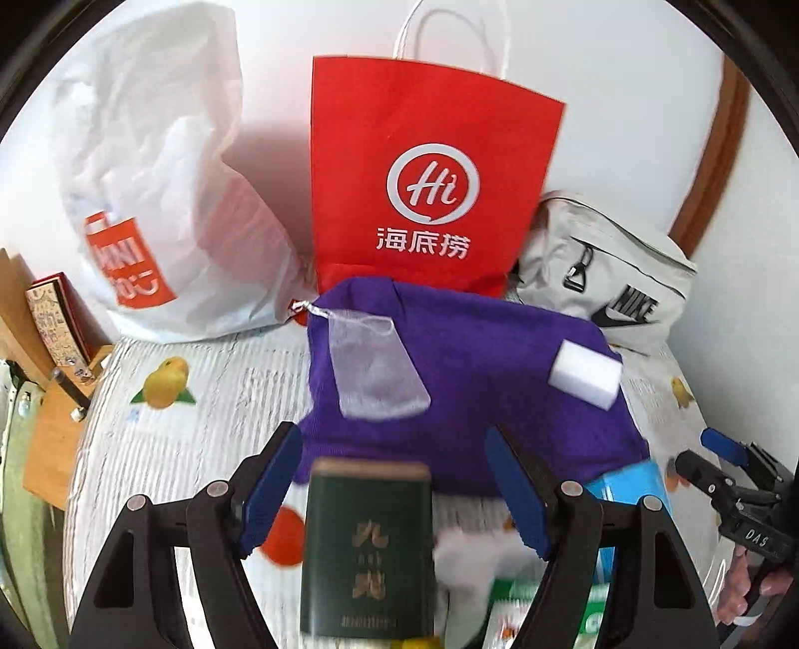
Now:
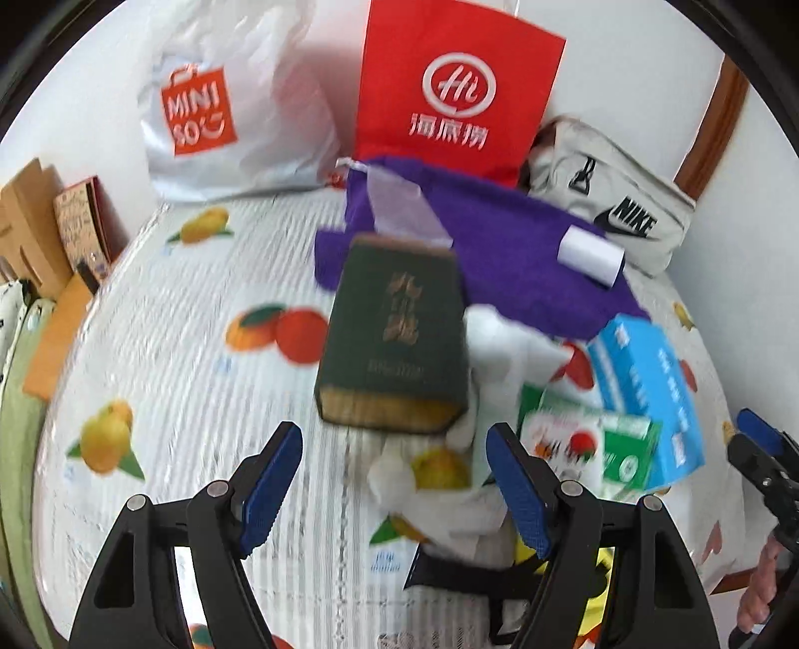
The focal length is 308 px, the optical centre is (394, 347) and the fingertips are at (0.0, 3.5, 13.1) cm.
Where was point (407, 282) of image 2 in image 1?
[373, 531]
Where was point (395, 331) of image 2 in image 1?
[364, 588]
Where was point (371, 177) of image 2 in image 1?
[334, 328]
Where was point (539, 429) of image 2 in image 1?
[504, 617]
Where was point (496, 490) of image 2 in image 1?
out of view
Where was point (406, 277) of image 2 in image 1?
[372, 526]
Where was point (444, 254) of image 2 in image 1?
[414, 473]
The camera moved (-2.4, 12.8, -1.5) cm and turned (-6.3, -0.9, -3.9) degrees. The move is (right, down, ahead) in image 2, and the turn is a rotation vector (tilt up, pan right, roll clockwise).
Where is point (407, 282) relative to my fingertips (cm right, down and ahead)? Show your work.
Same point in image 1: (373, 531)
Lens distortion: too large to triangulate
Estimated depth: about 18.4 cm
Right of the camera = (x - centre x) * depth / focal length = (407 - 394) * 18.4 / 308 = 0.8 cm
Down from the camera = (y - centre y) * depth / focal length = (282 - 347) * 18.4 / 308 = -3.9 cm
Offset = (right, down, depth) - fingertips = (0.8, -3.9, 18.4) - (0.0, 3.5, 13.1) = (0.8, -7.4, 5.3) cm
Is that point where the fingertips would close? no
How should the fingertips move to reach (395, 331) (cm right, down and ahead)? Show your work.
Same point in image 1: (364, 588)
Lens distortion: too large to triangulate
Estimated depth: about 16.3 cm
Right of the camera = (x - centre x) * depth / focal length = (395 - 394) * 16.3 / 308 = 0.1 cm
Down from the camera = (y - centre y) * depth / focal length = (331 - 347) * 16.3 / 308 = -0.8 cm
Offset = (right, down, depth) - fingertips = (0.1, -0.8, 16.3) - (0.0, 3.5, 13.1) = (0.1, -4.3, 3.2) cm
Is that point where the fingertips would close? no
